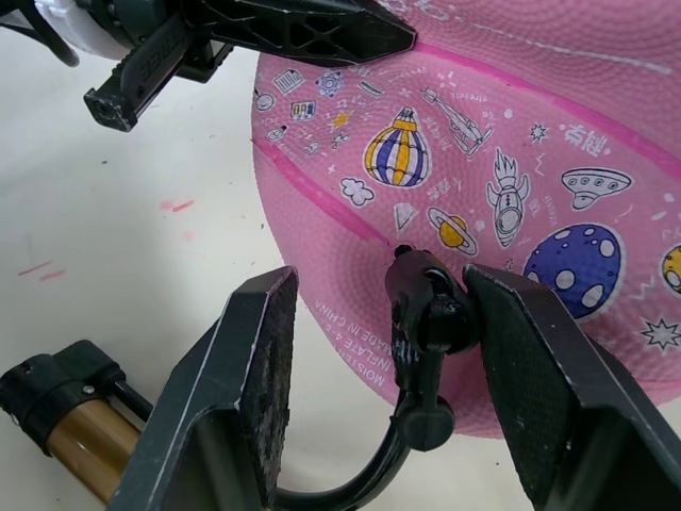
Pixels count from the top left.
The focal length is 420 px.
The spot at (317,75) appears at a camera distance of 5.9 in.
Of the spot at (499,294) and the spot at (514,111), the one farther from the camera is the spot at (514,111).
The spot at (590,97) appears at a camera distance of 4.1 in.
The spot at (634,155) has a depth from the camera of 3.8 in.
